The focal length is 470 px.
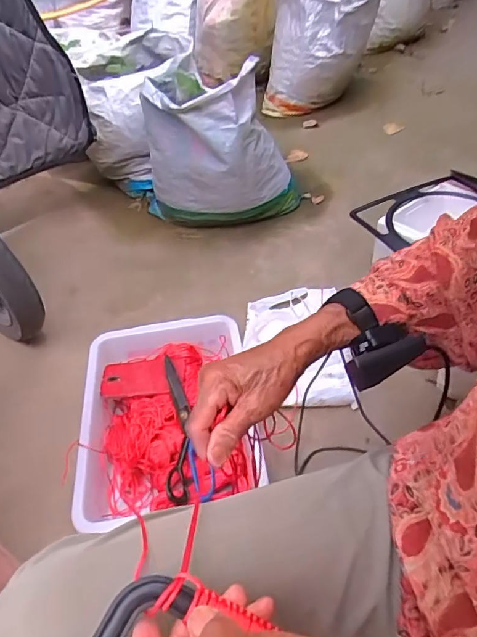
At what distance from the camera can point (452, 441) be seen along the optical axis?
0.995 feet

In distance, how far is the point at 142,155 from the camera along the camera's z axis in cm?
152.8

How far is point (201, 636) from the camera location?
25.7 cm

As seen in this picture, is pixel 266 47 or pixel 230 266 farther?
pixel 266 47

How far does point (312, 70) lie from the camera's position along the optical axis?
5.780 feet

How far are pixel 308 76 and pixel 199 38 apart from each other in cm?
51.7

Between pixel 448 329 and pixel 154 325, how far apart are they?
670 mm

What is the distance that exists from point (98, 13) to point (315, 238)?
69.80 inches

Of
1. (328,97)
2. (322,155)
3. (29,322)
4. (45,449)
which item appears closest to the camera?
(45,449)

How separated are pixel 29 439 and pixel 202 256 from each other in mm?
653

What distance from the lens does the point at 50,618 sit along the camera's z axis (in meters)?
0.31

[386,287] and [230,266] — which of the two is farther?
[230,266]

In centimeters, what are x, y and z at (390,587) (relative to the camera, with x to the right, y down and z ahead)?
(11.7, 20.6, 36.3)

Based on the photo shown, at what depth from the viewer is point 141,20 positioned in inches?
83.68

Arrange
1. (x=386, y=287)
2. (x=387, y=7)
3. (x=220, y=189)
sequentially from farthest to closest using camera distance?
(x=387, y=7), (x=220, y=189), (x=386, y=287)

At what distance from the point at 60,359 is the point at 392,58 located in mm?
2124

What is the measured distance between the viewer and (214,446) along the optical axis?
0.40 meters

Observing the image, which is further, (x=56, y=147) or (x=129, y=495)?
(x=56, y=147)

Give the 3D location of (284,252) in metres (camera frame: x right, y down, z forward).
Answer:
(0.128, -0.184, 1.317)

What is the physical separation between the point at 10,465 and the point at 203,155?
831 millimetres

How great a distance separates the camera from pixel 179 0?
2.08m

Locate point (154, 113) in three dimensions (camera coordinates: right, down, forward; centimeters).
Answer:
(-21.4, -52.5, 120.7)

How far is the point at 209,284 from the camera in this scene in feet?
4.22
